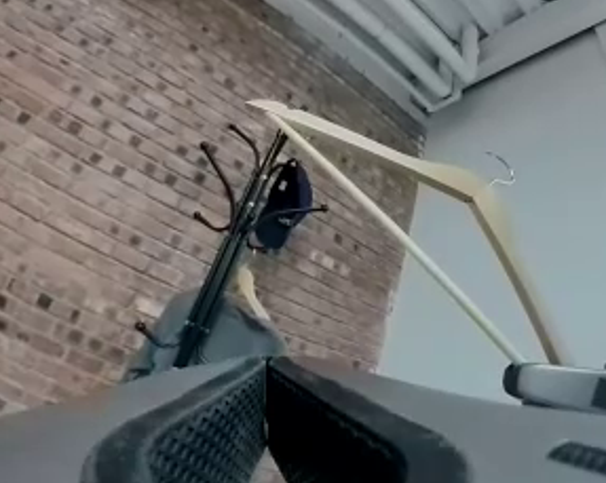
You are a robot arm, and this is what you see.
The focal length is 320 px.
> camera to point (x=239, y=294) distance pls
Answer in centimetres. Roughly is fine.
Roughly 84 cm from the viewpoint.
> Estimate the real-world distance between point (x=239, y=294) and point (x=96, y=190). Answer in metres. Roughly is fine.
It's about 0.56 m.
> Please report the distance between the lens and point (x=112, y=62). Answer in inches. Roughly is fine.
35 in.
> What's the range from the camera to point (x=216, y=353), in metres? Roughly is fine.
About 0.77 m.
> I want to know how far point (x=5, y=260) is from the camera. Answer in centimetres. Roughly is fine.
It's about 71 cm away.
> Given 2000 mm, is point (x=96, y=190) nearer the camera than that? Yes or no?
yes
